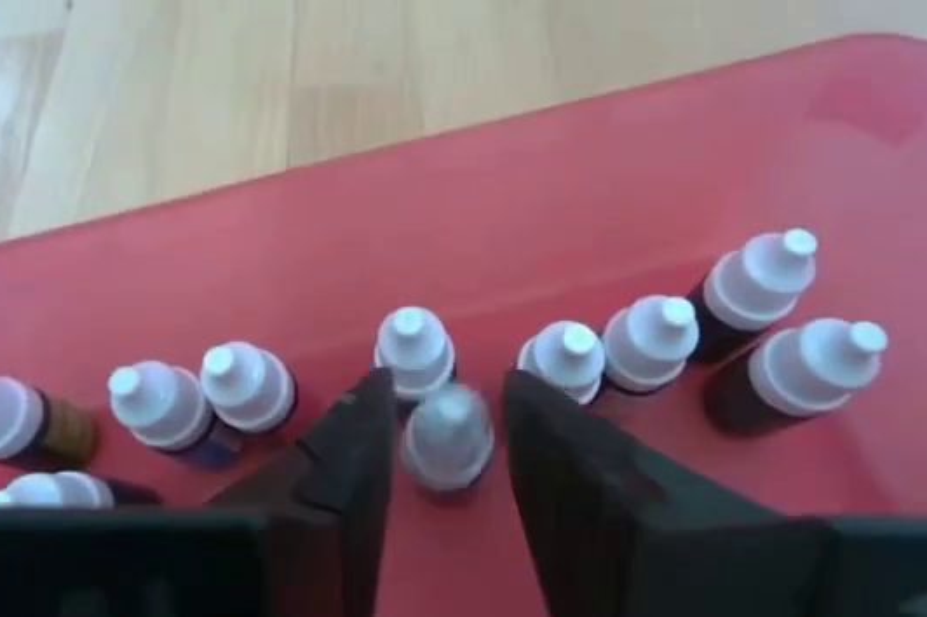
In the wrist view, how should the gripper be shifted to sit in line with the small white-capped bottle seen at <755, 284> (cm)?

Move 6.5 centimetres right and 2.0 centimetres up to align with the small white-capped bottle seen at <755, 284>.

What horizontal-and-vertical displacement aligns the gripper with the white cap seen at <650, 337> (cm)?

Needs 4.0 centimetres right and 1.2 centimetres up to point at the white cap seen at <650, 337>.

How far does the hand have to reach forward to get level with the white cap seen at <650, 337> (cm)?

Approx. 0.7 centimetres.

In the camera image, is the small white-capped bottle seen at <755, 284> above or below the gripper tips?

The small white-capped bottle seen at <755, 284> appears above the gripper tips in the camera image.

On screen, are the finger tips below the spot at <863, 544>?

No.

